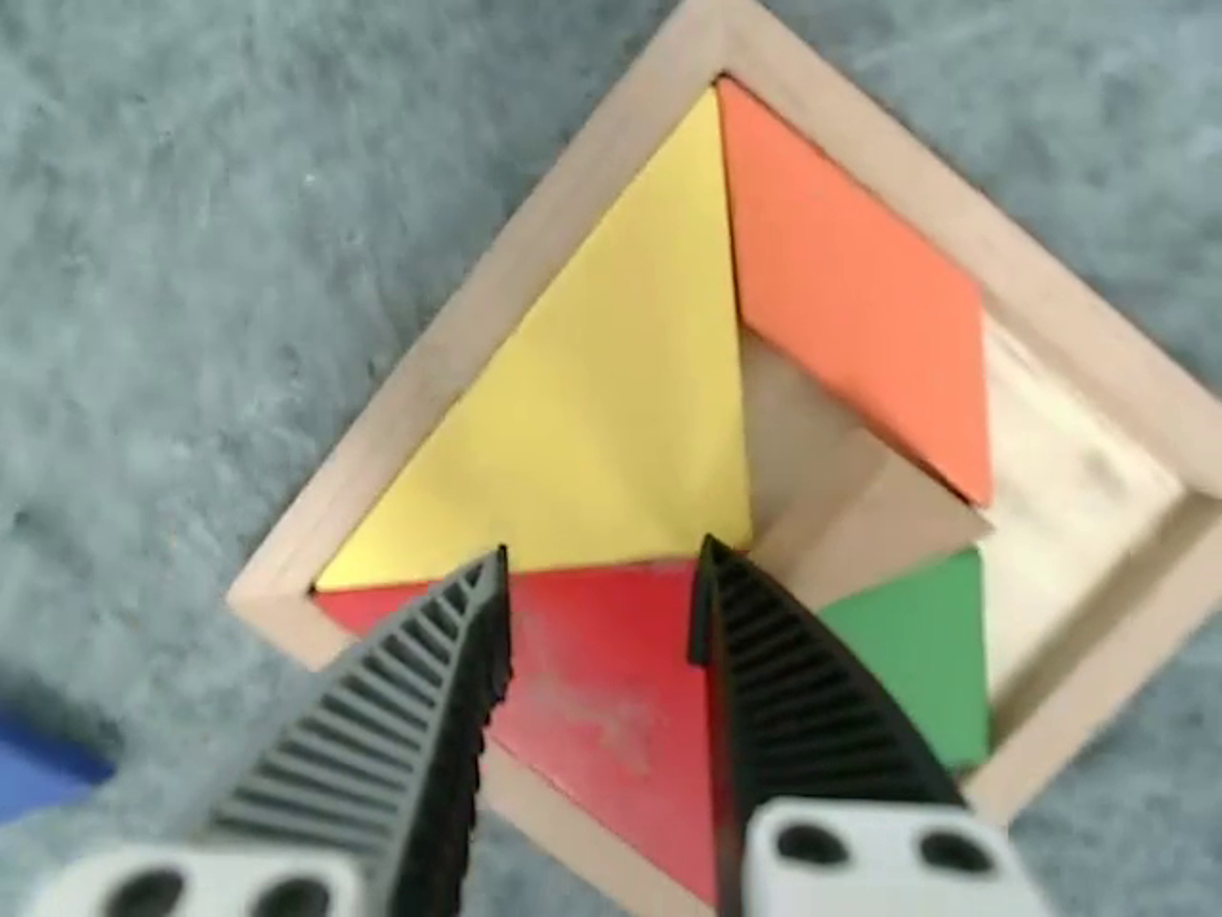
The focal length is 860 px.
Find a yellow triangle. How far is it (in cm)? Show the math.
Position in the image: (592, 423)
Endpoints: (510, 336), (750, 526)
Span in pixels = sqrt((750 - 510)^2 + (526 - 336)^2) = 306 px
Actual span ≈ 4.6 cm
Distance = focal length * actual span / span in pixels = 860 * 4.6 / 306 = 12.9 cm
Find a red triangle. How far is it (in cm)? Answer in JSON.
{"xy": [592, 707], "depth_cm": 13.8}
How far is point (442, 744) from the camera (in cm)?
9.1
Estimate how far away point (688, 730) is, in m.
0.14
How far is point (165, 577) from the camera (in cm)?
14.2
